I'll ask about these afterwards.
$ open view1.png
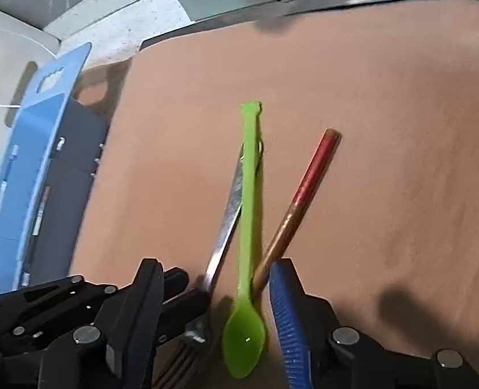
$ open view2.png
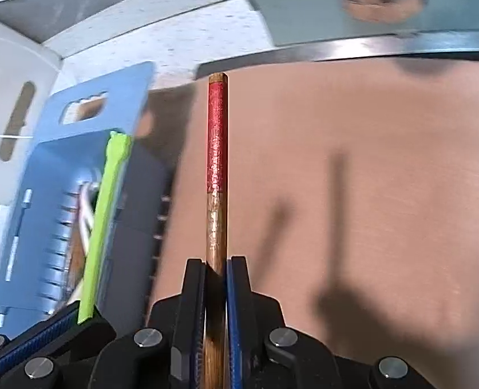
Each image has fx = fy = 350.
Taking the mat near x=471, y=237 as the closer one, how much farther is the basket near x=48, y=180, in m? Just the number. 0.188
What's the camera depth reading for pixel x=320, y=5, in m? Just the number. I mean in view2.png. 0.258
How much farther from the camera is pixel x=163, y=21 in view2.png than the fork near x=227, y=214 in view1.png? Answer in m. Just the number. 0.196
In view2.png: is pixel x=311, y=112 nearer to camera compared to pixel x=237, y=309 nope
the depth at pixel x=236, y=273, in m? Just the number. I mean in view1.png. 0.214
